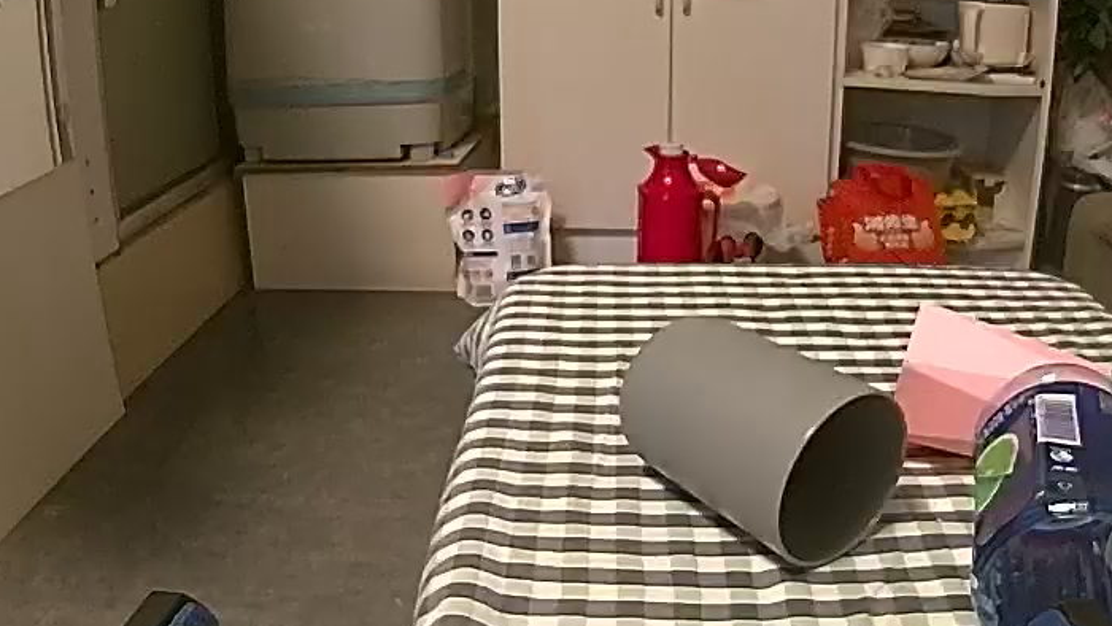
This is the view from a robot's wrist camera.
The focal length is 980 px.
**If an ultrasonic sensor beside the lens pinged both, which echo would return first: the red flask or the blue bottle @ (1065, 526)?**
the blue bottle

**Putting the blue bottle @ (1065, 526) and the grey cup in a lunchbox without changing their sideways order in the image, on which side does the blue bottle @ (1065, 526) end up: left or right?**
right

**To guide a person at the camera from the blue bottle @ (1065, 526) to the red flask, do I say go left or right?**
left

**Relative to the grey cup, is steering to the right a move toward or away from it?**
toward

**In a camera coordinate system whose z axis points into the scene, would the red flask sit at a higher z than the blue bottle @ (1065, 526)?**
yes

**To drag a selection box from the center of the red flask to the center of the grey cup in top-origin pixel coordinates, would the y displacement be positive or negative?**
positive

